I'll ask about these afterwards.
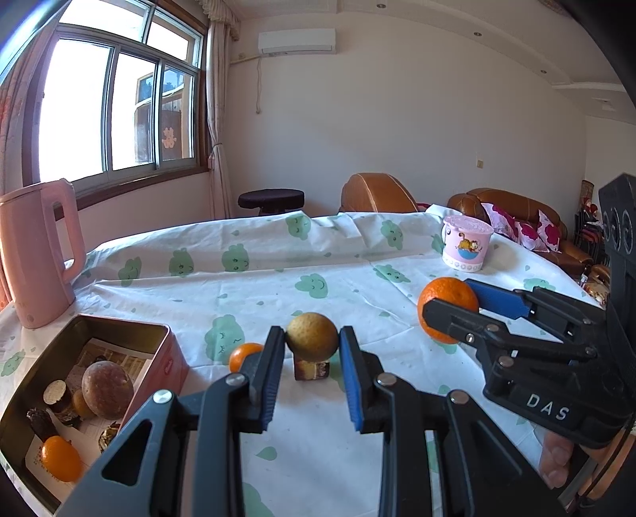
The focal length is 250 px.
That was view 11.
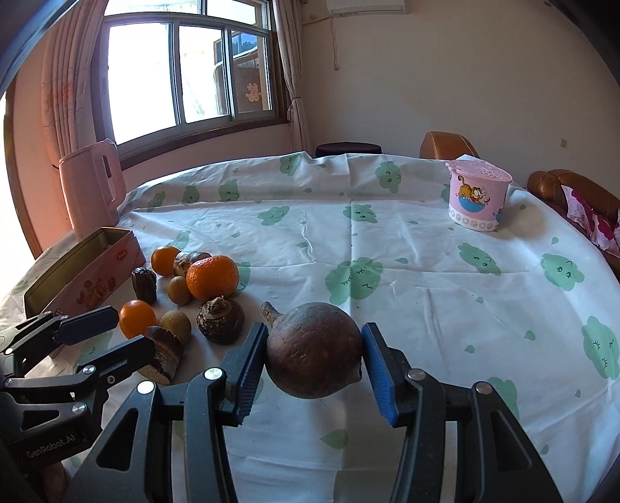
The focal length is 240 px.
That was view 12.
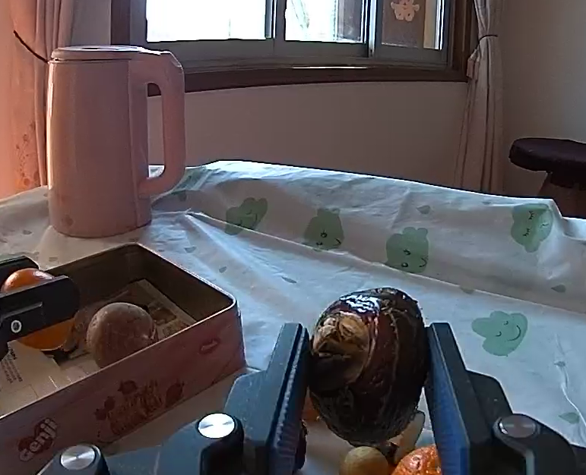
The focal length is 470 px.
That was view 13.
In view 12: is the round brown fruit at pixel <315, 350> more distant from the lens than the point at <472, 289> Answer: No
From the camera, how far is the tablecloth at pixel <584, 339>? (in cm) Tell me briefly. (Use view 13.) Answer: Maybe 31.0 cm.
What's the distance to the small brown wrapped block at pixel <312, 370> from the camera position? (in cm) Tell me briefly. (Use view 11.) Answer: Depth: 17.9 cm.
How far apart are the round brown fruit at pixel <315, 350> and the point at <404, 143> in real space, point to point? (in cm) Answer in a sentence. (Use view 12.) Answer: My estimate is 246.5 cm.
